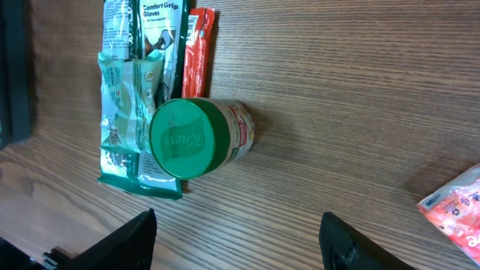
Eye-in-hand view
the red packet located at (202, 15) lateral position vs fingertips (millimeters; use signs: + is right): -38
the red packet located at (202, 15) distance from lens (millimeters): 257
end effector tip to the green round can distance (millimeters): 100
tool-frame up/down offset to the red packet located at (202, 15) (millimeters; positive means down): -80
